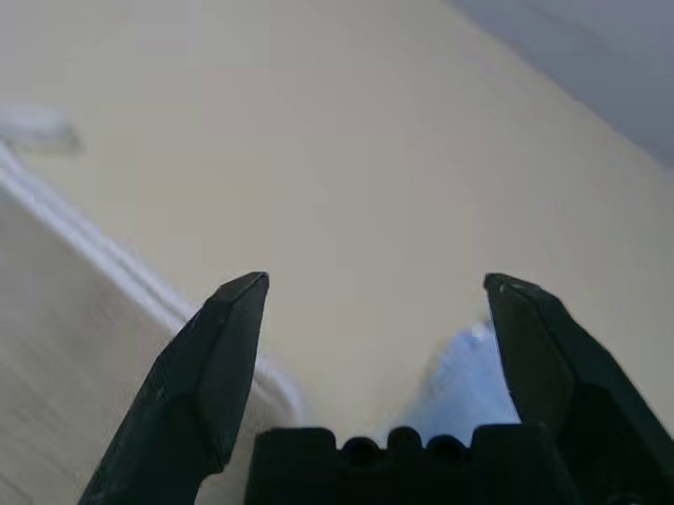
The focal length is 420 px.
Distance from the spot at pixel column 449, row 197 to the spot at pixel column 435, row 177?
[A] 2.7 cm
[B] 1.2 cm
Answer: A
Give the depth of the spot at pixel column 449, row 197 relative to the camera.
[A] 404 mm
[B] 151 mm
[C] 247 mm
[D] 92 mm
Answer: A
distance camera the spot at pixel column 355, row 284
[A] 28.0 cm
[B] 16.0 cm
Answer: A
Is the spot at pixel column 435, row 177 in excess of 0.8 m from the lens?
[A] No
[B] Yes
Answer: A
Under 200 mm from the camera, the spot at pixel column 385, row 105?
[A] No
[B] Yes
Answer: A
